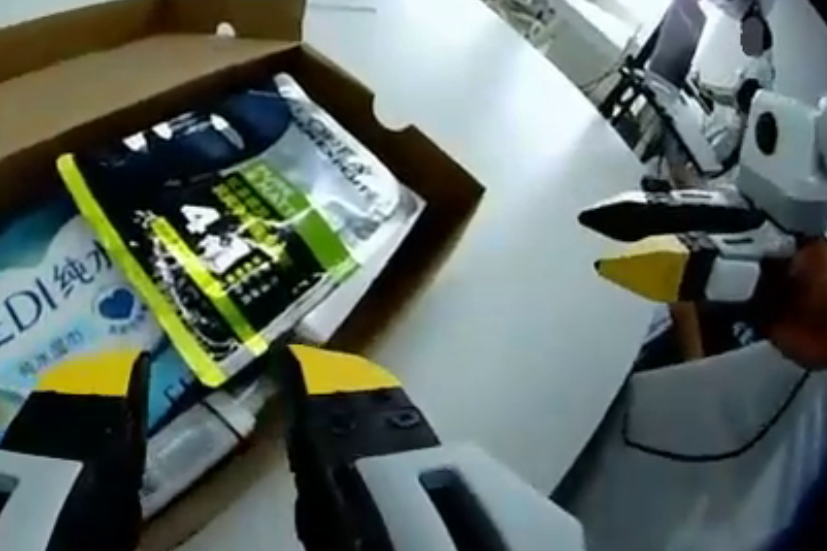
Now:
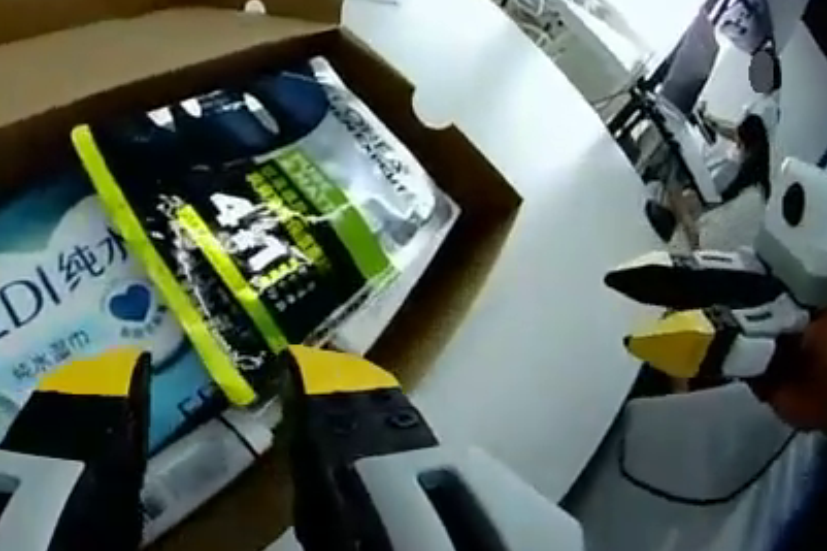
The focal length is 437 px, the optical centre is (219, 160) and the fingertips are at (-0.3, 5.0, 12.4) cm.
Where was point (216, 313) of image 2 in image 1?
[188, 308]
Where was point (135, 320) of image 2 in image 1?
[121, 319]
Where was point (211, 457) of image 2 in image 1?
[198, 440]
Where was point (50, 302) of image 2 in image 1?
[48, 308]
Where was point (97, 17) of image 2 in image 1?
[81, 51]
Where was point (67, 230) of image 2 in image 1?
[59, 245]
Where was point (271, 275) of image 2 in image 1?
[236, 273]
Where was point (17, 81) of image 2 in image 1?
[9, 117]
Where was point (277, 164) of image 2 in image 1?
[241, 175]
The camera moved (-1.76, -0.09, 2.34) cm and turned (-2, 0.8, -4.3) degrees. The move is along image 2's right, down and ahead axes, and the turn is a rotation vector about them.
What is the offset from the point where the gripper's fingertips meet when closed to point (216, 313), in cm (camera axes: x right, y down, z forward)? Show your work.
Match in image 1: (188, 308)
Lens distortion: small
With the camera's turn undone = (188, 308) rotated by (2, -0.8, 4.3) degrees = (172, 288)
Disparity in x = 172 − 216 = -44 px
Pixels from centre = 172 − 219 = -47 px
Depth = (focal length × move right − pixels from centre × move ahead) / disparity = (437 × (-1.76) − (-47) × 2.34) / (-44) = (-769.12 − (-109.98)) / (-44) = -659.14 / (-44) = 15.0 cm
Right of the camera ≈ -0.1 cm
Down from the camera ≈ 5.5 cm
From the fingertips = (right, down, depth) − fingertips = (-0.1, 5.5, 15.0) − (-0.3, 5.0, 12.4) = (0.2, 0.5, 2.6) cm
If I closed now, would that point be between the fingertips? no
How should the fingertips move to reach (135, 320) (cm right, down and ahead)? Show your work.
Match in image 1: (121, 319)
Lens distortion: too large to triangulate
Depth by eye ≈ 15.0 cm
Right of the camera ≈ -3.1 cm
Down from the camera ≈ 5.9 cm
From the fingertips = (right, down, depth) − fingertips = (-3.1, 5.9, 15.0) − (-0.3, 5.0, 12.4) = (-2.8, 0.9, 2.6) cm
If I closed now, would that point be between the fingertips? no
